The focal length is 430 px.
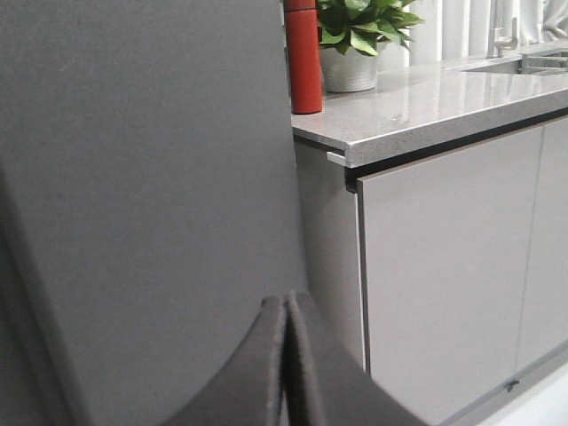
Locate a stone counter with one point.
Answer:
[426, 98]

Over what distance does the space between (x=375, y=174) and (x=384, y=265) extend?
0.19 m

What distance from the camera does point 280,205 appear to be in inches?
28.24

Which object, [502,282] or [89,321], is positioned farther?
[502,282]

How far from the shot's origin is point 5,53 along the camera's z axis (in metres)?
0.46

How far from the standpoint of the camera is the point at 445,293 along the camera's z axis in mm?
995

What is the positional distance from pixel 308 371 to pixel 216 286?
63.6 centimetres

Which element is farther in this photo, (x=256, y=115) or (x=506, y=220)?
(x=506, y=220)

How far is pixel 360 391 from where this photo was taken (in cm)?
7.1

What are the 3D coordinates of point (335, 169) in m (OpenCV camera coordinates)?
(0.090, -0.063, 0.807)

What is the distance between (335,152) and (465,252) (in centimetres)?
43.5

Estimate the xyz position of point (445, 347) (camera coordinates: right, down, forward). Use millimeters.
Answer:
(379, 345, 1052)

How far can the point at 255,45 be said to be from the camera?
0.63 metres

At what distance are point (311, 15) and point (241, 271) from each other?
0.56 metres

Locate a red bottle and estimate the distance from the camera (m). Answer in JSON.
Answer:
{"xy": [303, 59], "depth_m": 0.946}

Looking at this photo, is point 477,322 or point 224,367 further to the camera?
point 477,322

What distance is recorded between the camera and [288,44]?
3.099 ft

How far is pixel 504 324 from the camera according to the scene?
3.923 ft

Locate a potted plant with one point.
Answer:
(356, 35)

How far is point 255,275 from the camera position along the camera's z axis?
0.73 metres
